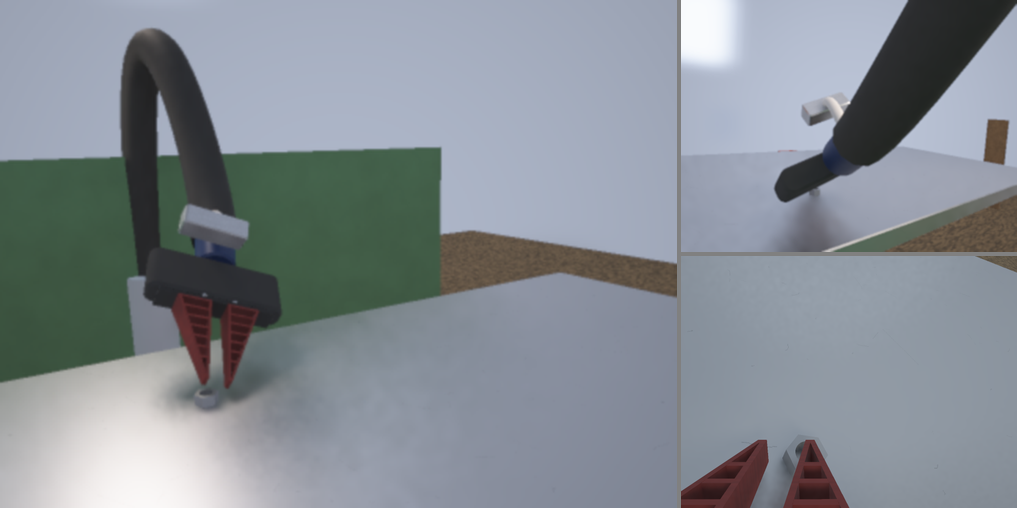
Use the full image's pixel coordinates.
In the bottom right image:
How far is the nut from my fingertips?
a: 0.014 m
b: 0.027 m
a
